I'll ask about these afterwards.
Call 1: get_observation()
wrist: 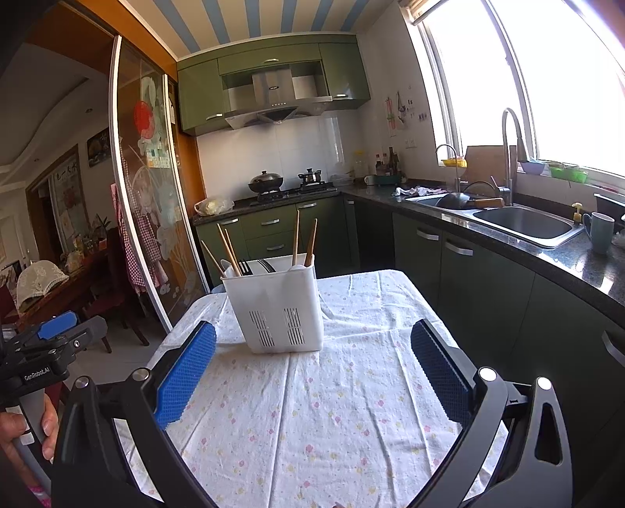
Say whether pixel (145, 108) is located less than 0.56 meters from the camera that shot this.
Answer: no
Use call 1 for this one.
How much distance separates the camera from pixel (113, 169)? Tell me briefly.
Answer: Roughly 0.84 meters from the viewpoint.
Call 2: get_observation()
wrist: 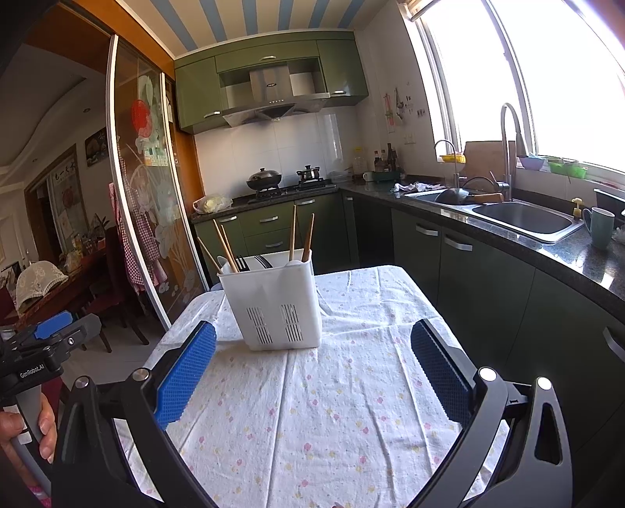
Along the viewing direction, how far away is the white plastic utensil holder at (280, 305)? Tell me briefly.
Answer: Somewhere near 0.36 meters.
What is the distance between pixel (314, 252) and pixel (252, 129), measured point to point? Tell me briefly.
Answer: Straight line: 1.42 meters.
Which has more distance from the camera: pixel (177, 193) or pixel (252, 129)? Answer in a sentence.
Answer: Pixel (252, 129) is farther.
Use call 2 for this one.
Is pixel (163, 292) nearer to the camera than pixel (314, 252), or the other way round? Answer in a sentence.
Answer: Pixel (163, 292) is closer to the camera.
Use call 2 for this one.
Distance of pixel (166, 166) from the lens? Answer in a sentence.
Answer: It's roughly 1.52 meters from the lens.
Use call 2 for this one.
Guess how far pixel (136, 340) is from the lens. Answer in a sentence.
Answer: Its depth is about 1.63 meters.
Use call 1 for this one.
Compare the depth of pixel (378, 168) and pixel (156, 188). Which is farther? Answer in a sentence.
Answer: Pixel (378, 168) is the farther one.
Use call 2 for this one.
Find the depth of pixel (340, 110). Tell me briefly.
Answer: About 2.23 meters from the camera.
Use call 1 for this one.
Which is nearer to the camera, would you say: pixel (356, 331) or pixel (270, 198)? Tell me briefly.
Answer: Should be pixel (356, 331).
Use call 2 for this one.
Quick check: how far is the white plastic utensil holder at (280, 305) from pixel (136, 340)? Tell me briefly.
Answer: Somewhere around 2.07 meters.
